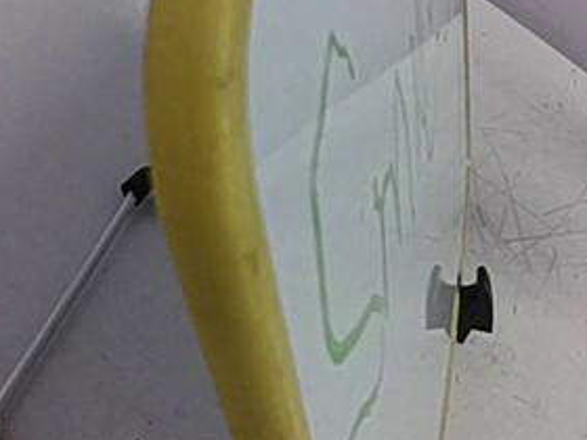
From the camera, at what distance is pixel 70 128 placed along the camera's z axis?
0.32m

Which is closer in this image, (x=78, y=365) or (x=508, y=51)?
(x=78, y=365)

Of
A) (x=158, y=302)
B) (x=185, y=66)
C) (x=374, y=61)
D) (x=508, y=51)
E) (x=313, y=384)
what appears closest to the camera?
(x=185, y=66)

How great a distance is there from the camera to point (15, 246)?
0.867 feet

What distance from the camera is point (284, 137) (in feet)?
0.21

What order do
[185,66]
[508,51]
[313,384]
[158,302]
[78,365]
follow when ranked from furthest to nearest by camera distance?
[508,51] → [158,302] → [78,365] → [313,384] → [185,66]

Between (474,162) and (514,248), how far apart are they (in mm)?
76

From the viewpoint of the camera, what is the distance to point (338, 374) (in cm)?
8.7

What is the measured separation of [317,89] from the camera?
0.252 ft

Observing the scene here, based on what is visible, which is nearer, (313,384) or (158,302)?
(313,384)

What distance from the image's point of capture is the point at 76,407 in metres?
0.23

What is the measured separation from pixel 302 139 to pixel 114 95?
0.30m

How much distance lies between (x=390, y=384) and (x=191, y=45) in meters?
0.10

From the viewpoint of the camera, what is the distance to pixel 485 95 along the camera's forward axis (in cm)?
53.8

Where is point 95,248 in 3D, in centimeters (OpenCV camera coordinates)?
(-8.0, 1.2, 28.0)

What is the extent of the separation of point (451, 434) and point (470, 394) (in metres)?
0.03

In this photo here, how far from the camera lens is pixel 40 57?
13.69 inches

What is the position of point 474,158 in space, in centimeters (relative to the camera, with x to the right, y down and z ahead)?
(11.9, -4.0, 45.8)

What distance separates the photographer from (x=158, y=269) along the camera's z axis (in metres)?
0.29

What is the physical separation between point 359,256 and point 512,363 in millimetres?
257

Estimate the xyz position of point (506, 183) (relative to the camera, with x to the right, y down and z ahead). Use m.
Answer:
(0.140, -0.024, 0.454)

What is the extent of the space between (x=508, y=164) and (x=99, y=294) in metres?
0.31
